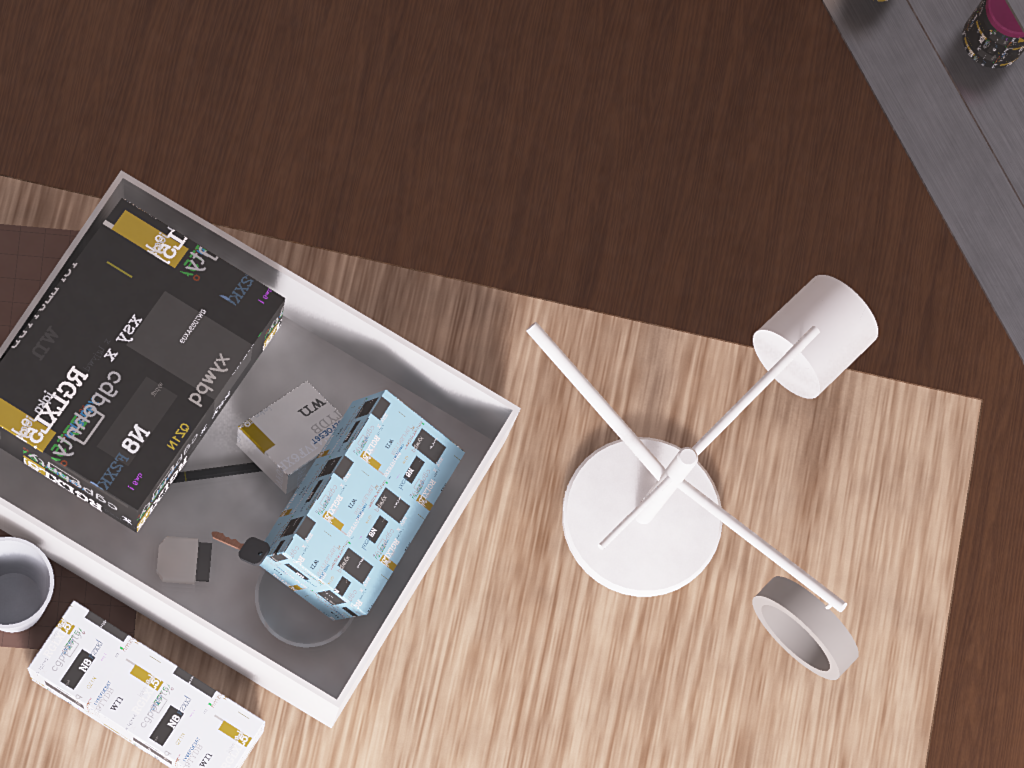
**Is point x=241, y=214 less than 20 ft out from the lens? Answer yes or no.**
Yes

**Find the distance between point x=394, y=82 and the camera. (in feet) Just the number.**
11.2

**What distance is the mug at x=832, y=342 from the camera at in feet? Just the number.**
7.4

**Tell me the distance between point x=371, y=554 and the plug at x=184, y=560. (in feet) Just the number.**
0.6

**am i right that point x=525, y=461 is further from camera than point x=273, y=232
Answer yes or no.**
No

**Give the depth of point x=118, y=315 relative to the camera. (in feet) Just the number.**
7.2

